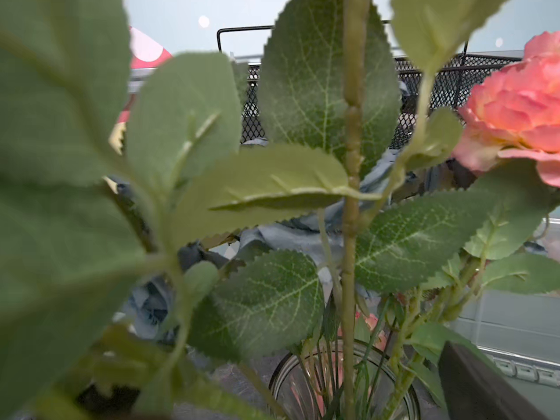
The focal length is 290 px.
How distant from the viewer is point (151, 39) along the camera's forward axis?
421mm

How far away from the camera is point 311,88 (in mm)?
85

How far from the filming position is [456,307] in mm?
154

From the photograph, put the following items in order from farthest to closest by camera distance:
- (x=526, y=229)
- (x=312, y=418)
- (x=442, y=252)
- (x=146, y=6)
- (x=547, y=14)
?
(x=547, y=14) → (x=146, y=6) → (x=526, y=229) → (x=442, y=252) → (x=312, y=418)

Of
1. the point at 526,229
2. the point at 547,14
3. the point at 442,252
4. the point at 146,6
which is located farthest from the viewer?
the point at 547,14

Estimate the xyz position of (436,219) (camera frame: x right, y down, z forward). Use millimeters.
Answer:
(57, 3, 105)

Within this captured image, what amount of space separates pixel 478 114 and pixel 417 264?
0.075 m

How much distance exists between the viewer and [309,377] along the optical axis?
0.206m

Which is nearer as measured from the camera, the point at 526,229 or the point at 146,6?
the point at 526,229

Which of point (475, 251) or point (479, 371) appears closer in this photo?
point (479, 371)

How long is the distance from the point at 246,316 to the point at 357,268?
46 mm

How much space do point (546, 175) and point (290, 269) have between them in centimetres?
10.4

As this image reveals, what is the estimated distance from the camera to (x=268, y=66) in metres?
0.086

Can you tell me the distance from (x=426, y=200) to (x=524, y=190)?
0.063 m

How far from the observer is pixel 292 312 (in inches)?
4.17

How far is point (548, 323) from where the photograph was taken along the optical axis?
30.2cm

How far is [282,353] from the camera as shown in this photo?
1.064ft

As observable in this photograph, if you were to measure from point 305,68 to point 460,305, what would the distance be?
14.1cm

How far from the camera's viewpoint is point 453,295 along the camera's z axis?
152 mm

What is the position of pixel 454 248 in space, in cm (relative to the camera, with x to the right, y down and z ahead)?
(6.4, 1.3, 10.5)

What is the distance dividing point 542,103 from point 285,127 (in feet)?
0.337

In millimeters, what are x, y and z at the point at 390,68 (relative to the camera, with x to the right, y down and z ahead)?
(32, -38, 83)

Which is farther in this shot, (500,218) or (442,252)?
(500,218)
